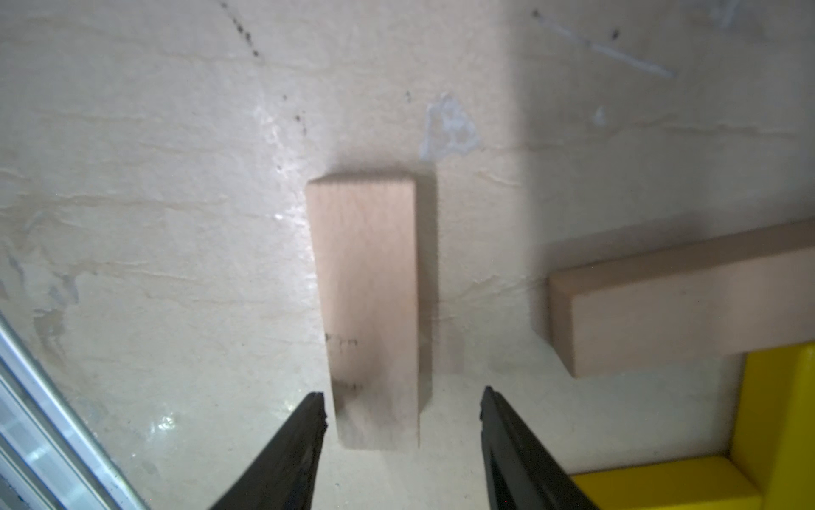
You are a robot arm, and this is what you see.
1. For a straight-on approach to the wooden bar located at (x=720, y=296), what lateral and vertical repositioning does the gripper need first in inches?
Right by 3.5 inches, up by 1.6 inches
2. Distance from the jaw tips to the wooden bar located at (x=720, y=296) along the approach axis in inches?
Roughly 0.2 inches
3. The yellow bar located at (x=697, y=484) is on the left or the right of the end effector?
Right
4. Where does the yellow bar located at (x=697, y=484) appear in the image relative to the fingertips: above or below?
Below
